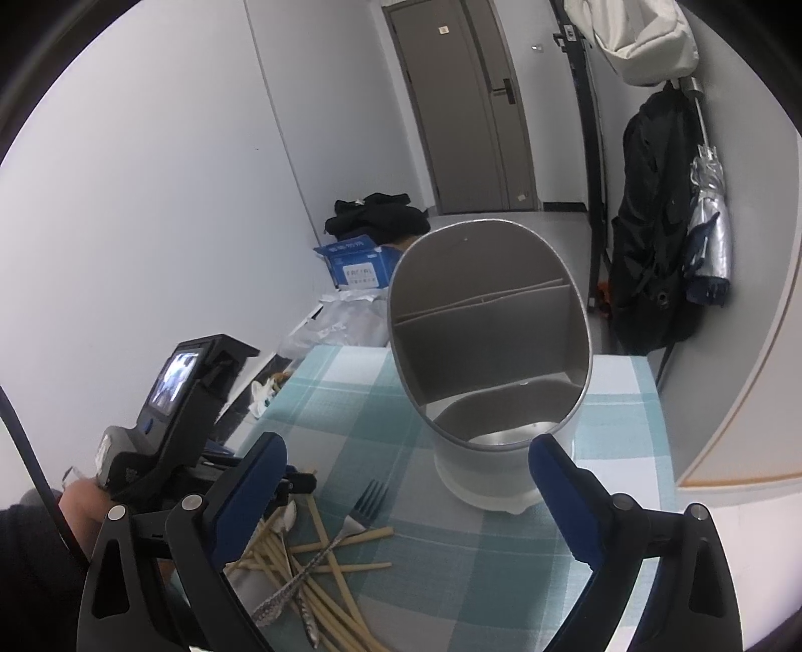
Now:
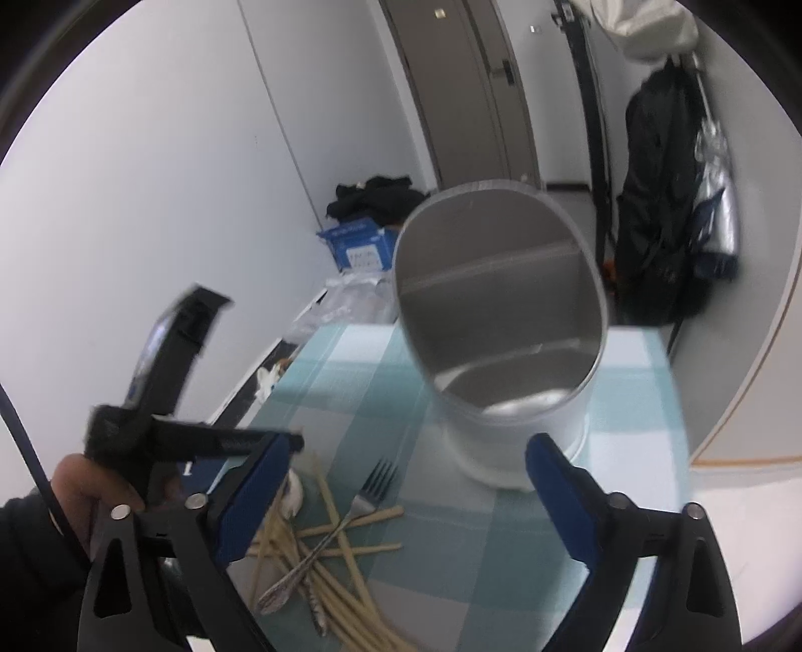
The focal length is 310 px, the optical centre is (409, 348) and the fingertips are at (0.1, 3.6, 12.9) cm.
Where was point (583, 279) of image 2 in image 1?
[573, 314]
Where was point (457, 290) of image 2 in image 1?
[450, 323]
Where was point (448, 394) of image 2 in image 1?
[438, 423]
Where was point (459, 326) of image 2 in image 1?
[451, 357]
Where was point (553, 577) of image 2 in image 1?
[538, 596]
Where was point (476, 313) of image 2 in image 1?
[468, 345]
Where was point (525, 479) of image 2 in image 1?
[512, 501]
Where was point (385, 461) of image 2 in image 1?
[376, 483]
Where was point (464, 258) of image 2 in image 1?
[459, 290]
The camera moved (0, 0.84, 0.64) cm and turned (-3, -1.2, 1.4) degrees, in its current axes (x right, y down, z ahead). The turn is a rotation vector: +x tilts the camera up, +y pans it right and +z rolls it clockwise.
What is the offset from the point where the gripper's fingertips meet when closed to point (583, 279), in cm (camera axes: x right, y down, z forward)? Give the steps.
Match in image 1: (573, 314)
Lens distortion: too large to triangulate
Estimated depth ≈ 15.0 cm
Right of the camera ≈ 9.7 cm
Down from the camera ≈ -3.8 cm
From the fingertips = (right, down, depth) - fingertips = (9.7, -3.8, 15.0) - (0.1, 3.6, 12.9) = (9.6, -7.4, 2.1) cm
Is that point where the fingertips would close? no
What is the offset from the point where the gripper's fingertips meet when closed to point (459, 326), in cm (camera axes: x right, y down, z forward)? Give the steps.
Match in image 1: (451, 357)
Lens distortion: small
Without the rotation = (451, 357) rotated by (3, 1.2, -1.4) degrees = (458, 340)
Shift in y = 340 - 326 = 14 px
Pixels from centre = 340 - 348 = -8 px
Depth = (focal length · move down - pixels from centre · move ahead) / shift = (310 · 0.84 - (-8) · 0.64) / 14 = (260.4 - (-5.12)) / 14 = 265.52 / 14 = 19.0 cm
Right of the camera = (x - centre x) · depth / focal length = (459 - 409) · 19.0 / 310 = 3.1 cm
Down from the camera = (y - centre y) · depth / focal length = (326 - 348) · 19.0 / 310 = -1.3 cm
From the fingertips = (right, down, depth) - fingertips = (3.1, -1.3, 19.0) - (0.1, 3.6, 12.9) = (3.0, -4.9, 6.1) cm
Is that point where the fingertips would close? no
